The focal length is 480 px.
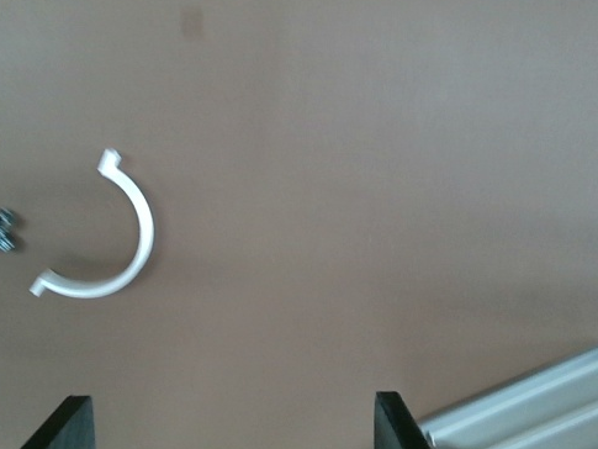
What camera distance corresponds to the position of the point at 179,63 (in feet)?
1.70

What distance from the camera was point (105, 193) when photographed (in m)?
0.54

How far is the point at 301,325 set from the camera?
0.60m

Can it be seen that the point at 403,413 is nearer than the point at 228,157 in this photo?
Yes

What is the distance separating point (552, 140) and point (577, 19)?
132 mm

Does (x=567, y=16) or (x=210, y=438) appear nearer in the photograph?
(x=567, y=16)

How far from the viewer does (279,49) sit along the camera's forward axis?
52.3 centimetres

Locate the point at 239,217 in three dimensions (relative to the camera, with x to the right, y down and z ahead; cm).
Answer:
(-7.1, -0.8, 56.2)

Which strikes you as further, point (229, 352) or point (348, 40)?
point (229, 352)

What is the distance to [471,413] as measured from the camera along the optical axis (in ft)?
2.06

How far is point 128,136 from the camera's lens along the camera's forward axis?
0.53 meters

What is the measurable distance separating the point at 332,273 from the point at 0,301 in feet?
1.34

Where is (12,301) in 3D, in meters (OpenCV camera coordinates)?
(-0.352, 0.095, 0.561)

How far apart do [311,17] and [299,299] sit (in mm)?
325

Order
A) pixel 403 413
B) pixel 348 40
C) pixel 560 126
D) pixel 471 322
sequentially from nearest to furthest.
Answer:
pixel 403 413 < pixel 348 40 < pixel 560 126 < pixel 471 322

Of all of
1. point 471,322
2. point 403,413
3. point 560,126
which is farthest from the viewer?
point 471,322

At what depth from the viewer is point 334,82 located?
0.54 m

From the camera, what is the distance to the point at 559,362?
0.64 m

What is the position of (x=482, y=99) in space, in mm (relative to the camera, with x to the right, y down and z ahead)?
(207, -142, 555)

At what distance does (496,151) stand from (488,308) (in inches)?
7.75

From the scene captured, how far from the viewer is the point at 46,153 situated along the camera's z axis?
1.725 ft

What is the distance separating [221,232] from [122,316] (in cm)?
16.4

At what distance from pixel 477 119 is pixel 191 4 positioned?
34.4 centimetres
